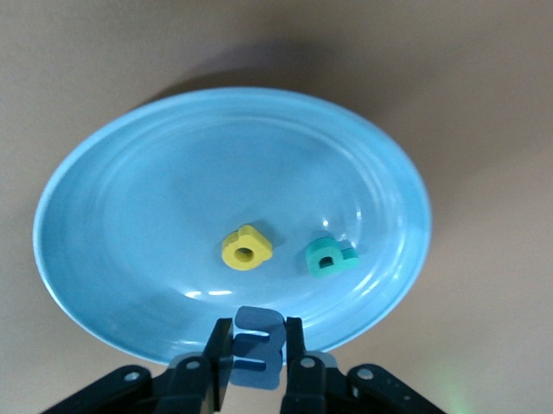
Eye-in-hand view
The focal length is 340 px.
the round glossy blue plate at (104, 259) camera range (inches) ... 7.1
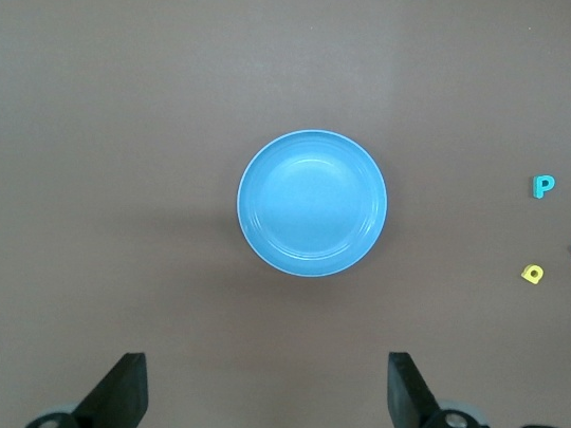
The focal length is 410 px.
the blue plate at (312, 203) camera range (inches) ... 22.0
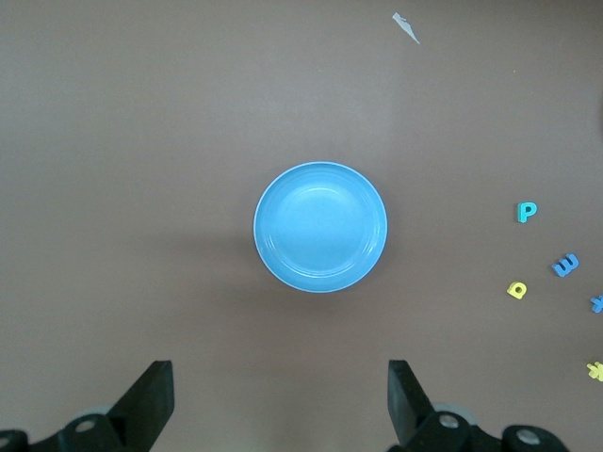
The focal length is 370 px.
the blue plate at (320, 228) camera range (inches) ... 22.0
